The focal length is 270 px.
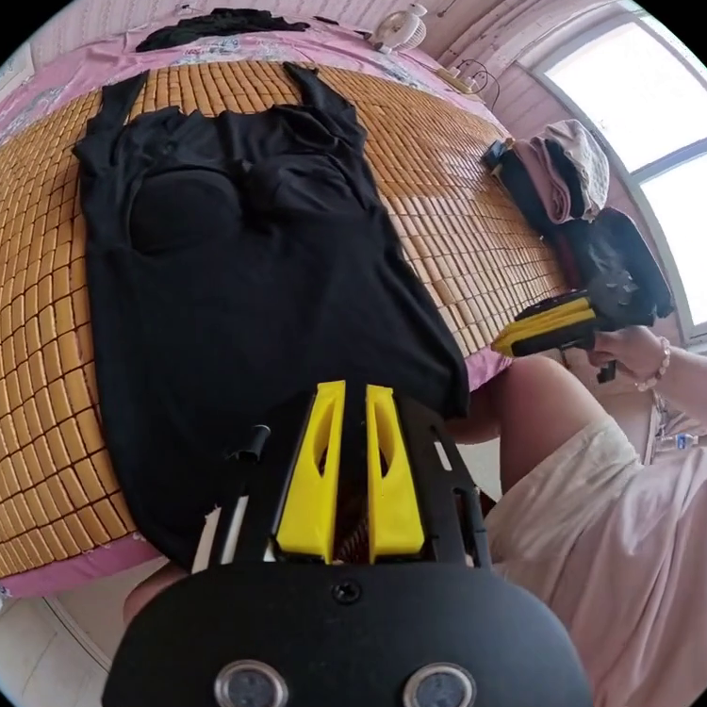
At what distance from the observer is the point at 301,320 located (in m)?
0.294

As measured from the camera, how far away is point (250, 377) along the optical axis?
0.259 m

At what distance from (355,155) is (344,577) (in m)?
0.509

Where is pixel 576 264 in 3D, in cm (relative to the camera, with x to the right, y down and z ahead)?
(68.4, -29.6, 62.9)

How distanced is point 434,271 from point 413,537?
427 mm

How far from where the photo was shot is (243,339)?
0.868 ft

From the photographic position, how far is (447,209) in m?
0.491

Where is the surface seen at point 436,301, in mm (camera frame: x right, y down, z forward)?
(131, -84, 406)

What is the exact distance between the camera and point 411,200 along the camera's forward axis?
452 millimetres

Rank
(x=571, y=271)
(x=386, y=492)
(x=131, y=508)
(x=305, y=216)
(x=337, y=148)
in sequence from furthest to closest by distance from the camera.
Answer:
(x=571, y=271) → (x=337, y=148) → (x=305, y=216) → (x=131, y=508) → (x=386, y=492)

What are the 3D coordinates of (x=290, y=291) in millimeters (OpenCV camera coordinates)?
(-71, -71, 296)

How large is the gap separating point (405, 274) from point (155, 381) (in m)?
0.341

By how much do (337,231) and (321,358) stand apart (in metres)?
0.170

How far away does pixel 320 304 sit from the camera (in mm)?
308

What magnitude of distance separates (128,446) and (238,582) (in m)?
0.246

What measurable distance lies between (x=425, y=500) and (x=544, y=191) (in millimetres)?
878

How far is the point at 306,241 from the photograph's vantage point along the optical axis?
0.313m

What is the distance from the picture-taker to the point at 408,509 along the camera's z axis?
0.212 feet

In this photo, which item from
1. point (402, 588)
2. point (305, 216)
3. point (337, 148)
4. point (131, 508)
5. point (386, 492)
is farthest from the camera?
point (337, 148)

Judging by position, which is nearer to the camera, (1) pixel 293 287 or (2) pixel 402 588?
(2) pixel 402 588

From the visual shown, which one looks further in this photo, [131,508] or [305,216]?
[305,216]

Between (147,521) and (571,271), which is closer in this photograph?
(147,521)

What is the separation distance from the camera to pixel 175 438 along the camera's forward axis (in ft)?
0.703
